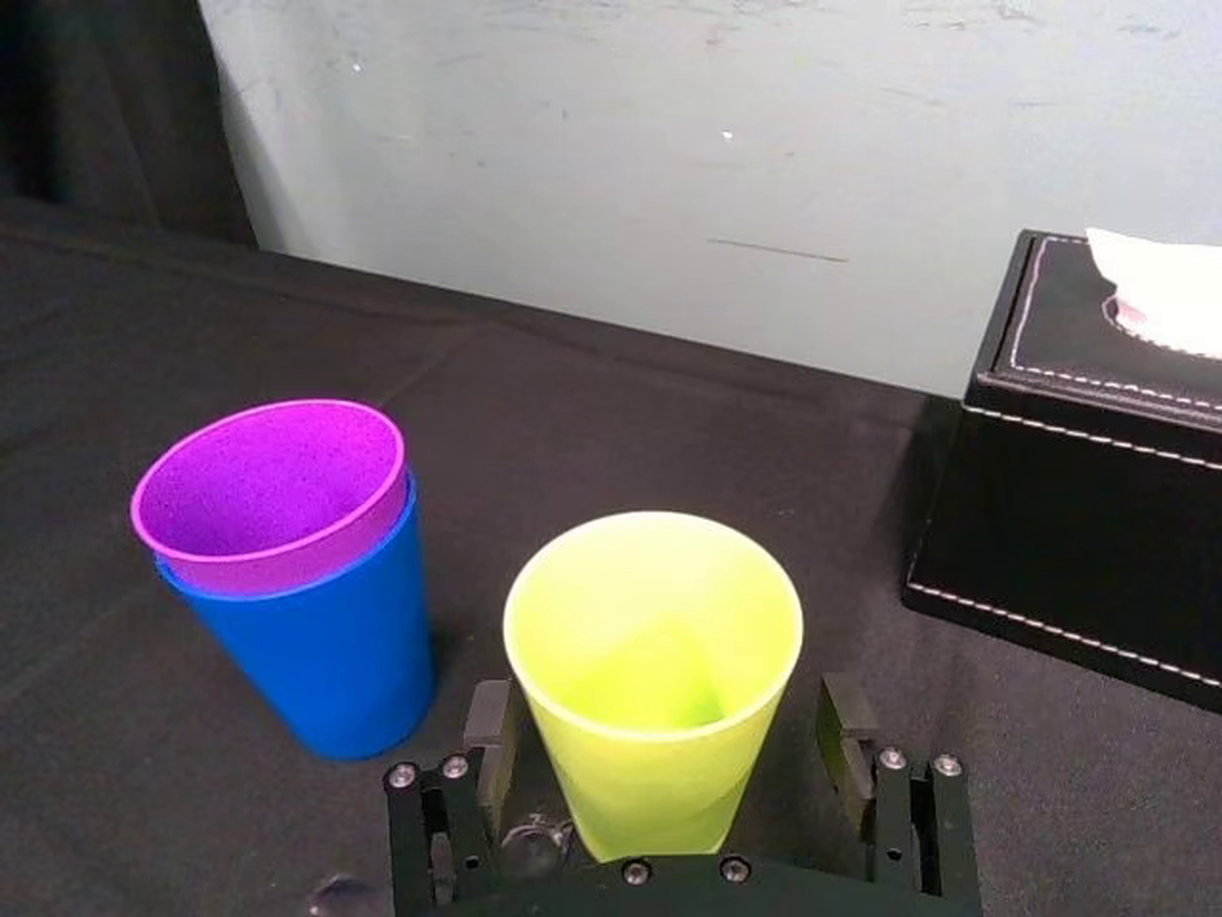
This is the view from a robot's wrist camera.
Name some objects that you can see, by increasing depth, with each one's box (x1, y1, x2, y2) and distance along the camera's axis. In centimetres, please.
- blue plastic cup: [157, 476, 433, 760]; 19.1 cm
- yellow plastic cup: [504, 512, 802, 862]; 20.6 cm
- black tissue box: [903, 231, 1222, 711]; 21.7 cm
- purple plastic cup: [130, 399, 407, 596]; 21.8 cm
- white tissue: [1086, 229, 1222, 359]; 22.2 cm

